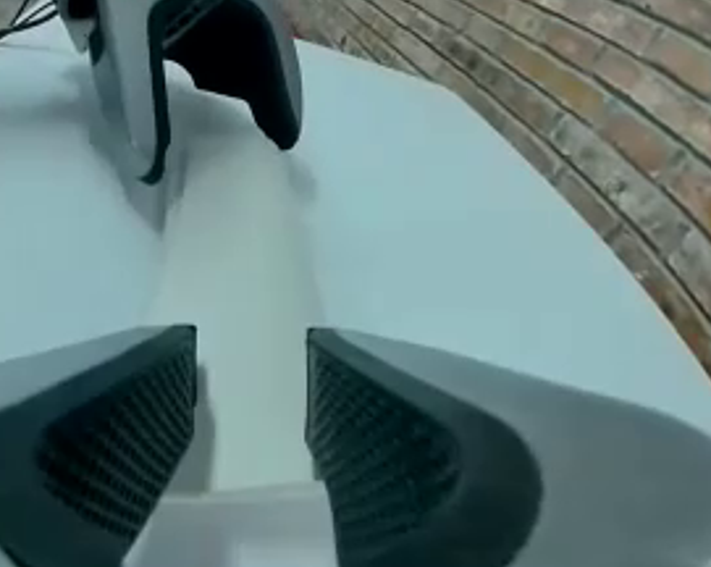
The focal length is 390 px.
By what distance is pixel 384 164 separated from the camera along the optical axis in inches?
12.94

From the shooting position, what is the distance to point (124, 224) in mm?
166

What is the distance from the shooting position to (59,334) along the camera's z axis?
0.413 feet

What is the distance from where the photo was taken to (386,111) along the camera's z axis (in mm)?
414

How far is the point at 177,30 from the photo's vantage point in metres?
0.189

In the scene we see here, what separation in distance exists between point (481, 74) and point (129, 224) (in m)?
0.715

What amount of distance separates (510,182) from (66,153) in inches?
16.47

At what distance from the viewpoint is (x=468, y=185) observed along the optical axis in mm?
378

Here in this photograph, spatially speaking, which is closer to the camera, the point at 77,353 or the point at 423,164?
the point at 77,353

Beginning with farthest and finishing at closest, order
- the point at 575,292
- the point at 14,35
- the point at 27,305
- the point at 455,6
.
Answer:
1. the point at 455,6
2. the point at 575,292
3. the point at 14,35
4. the point at 27,305

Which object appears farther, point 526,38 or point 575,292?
point 526,38

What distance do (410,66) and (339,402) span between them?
3.023ft

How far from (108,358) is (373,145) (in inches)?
11.78

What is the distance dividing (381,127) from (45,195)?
0.310 m

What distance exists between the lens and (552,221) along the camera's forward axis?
16.10 inches

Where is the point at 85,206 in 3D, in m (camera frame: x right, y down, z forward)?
(-0.127, -0.029, 0.160)

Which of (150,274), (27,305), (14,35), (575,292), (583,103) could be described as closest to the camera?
(27,305)

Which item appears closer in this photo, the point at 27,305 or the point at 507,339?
the point at 27,305

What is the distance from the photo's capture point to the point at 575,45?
52.2cm

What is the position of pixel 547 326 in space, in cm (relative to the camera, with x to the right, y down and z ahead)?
(13.1, 3.4, 28.6)

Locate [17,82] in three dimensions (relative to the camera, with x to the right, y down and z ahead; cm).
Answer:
(-21.7, -11.5, 17.3)

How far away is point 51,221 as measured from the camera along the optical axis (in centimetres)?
14.5
